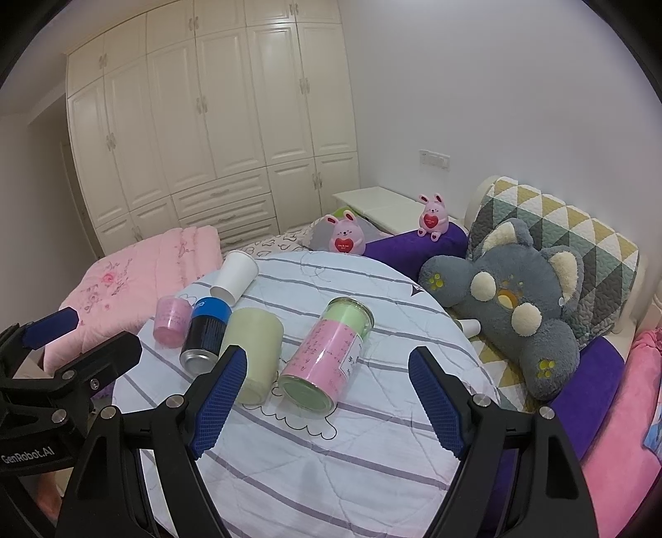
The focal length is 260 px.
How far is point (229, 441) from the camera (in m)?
0.232
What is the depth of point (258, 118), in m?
1.573
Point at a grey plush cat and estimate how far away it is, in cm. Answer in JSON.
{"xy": [513, 301], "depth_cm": 58.0}
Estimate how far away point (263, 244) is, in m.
1.625
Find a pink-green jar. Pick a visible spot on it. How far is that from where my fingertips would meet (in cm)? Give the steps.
Where the fingertips would meet: pixel (328, 353), depth ≈ 12.9 cm
Pink-green jar: pixel (326, 352), depth ≈ 25.7 cm
Ahead = object depth - fingertip depth = 25.7 - 12.9 = 12.8 cm
Right of the fingertips ≈ -0.1 cm
Down from the fingertips ≈ 3.5 cm
Distance = √(ahead² + right² + down²) = √(12.8² + (-0.1)² + 3.5²) = 13.3 cm
